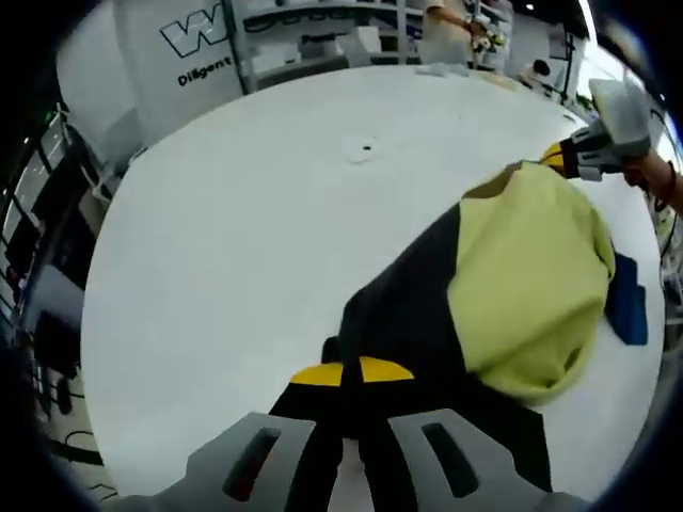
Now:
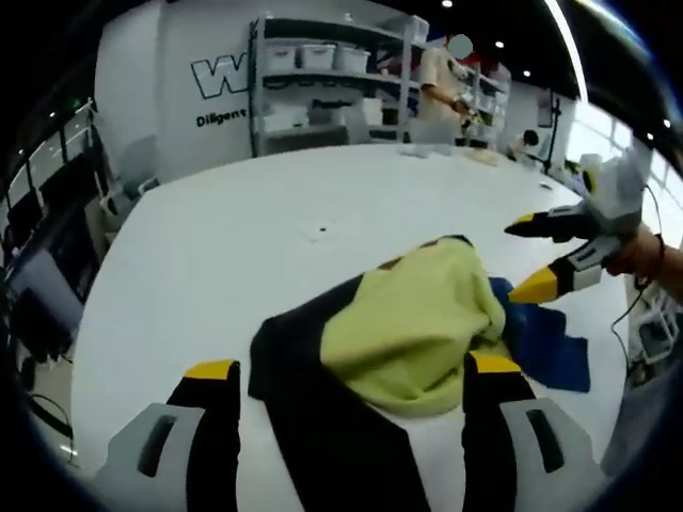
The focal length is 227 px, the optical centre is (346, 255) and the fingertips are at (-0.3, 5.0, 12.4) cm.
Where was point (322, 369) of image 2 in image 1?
[464, 364]
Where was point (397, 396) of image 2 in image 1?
[537, 382]
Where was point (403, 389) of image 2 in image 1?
[548, 372]
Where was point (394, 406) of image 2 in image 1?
[530, 396]
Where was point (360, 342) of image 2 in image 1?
[514, 317]
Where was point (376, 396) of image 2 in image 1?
[514, 387]
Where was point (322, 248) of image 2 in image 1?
[372, 170]
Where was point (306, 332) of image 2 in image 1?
[409, 310]
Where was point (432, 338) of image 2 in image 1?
[593, 299]
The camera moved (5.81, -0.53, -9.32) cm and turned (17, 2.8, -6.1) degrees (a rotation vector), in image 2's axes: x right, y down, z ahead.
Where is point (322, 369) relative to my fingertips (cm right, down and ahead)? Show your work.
Same point in image 1: (464, 364)
Lens distortion: too large to triangulate
Estimated depth ≈ 15.8 cm
Right of the camera ≈ -1.8 cm
Down from the camera ≈ 8.8 cm
From the fingertips = (right, down, depth) - fingertips = (-1.8, 8.8, 15.8) - (-0.3, 5.0, 12.4) = (-1.5, 3.8, 3.4) cm
Would the fingertips close on that exact spot? no
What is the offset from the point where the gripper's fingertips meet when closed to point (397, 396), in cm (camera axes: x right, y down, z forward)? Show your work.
Same point in image 1: (537, 382)
Lens distortion: too large to triangulate
Estimated depth ≈ 15.2 cm
Right of the camera ≈ 4.1 cm
Down from the camera ≈ 11.2 cm
From the fingertips = (right, down, depth) - fingertips = (4.1, 11.2, 15.2) - (-0.3, 5.0, 12.4) = (4.4, 6.2, 2.8) cm
Would the fingertips close on that exact spot? no
